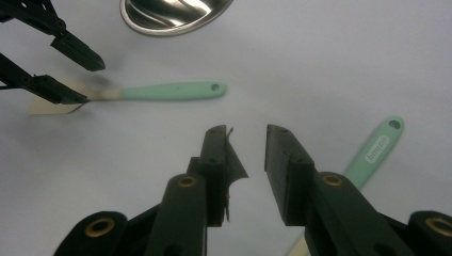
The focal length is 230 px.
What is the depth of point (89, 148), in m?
0.225
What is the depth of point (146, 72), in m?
0.244
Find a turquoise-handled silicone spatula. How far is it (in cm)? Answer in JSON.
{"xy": [382, 141], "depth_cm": 17.4}
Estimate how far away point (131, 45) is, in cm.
26.0
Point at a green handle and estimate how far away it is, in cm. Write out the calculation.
Location: (192, 90)
Endpoints: (118, 93), (225, 89)
Apparent size = sqrt((225 - 118)**2 + (93 - 89)**2) = 107 px
True size ~ 11.1 cm
Depth = focal length * true size / apparent size = 230 * 11.1 / 107 = 23.9 cm
